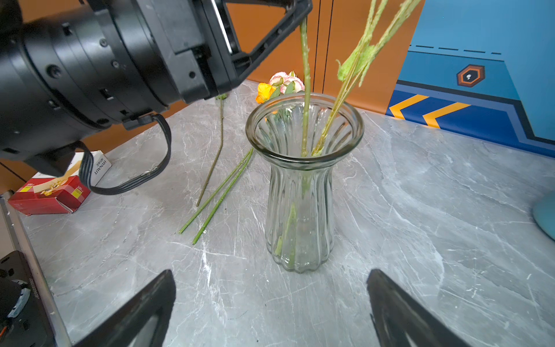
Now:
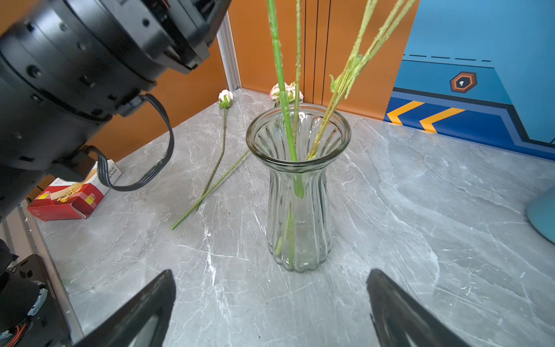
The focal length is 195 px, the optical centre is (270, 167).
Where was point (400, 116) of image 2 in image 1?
[402, 110]
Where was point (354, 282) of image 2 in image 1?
[356, 283]
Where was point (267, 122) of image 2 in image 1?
[269, 112]
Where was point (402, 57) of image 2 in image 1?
[408, 47]
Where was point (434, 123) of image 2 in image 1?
[437, 118]
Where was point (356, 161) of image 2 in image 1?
[358, 156]
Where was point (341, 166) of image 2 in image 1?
[342, 162]
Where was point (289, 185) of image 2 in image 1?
[293, 182]
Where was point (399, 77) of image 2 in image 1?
[404, 69]
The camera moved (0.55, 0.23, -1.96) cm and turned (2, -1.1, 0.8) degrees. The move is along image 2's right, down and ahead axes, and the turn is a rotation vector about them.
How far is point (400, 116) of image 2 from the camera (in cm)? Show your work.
Same point in image 1: (402, 110)
Lens distortion: small
Corrected for the turn = (402, 110) rotated by (-2, 1.1, -0.8) degrees = (405, 115)
Parallax in x = 405 − 400 = 5 px, too small to triangulate
Depth by eye ≈ 56.5 cm
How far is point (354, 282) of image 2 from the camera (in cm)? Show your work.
Same point in image 1: (356, 283)
Lens distortion: small, but non-square pixels can throw off triangulation
Depth by eye ≈ 28.5 cm
